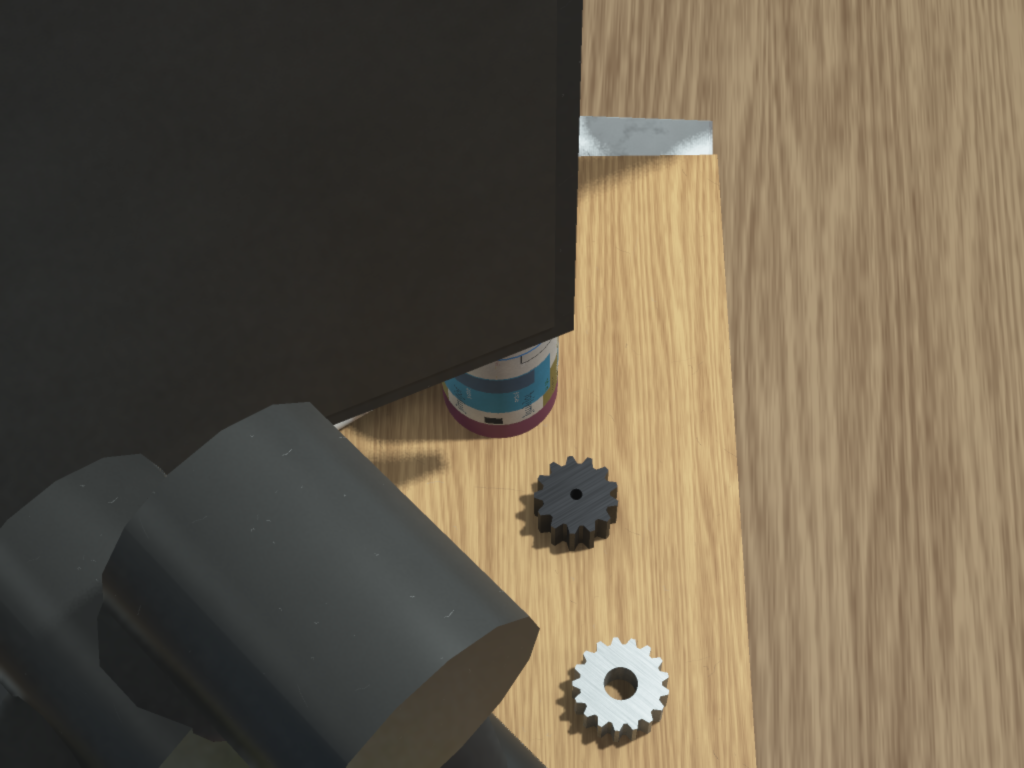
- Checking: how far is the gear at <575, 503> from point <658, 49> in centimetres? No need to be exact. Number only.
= 96
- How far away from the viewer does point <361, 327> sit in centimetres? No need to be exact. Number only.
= 69
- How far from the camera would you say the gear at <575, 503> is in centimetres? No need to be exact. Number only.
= 85
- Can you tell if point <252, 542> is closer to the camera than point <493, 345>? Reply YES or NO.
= YES
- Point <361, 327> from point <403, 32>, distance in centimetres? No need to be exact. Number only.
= 16
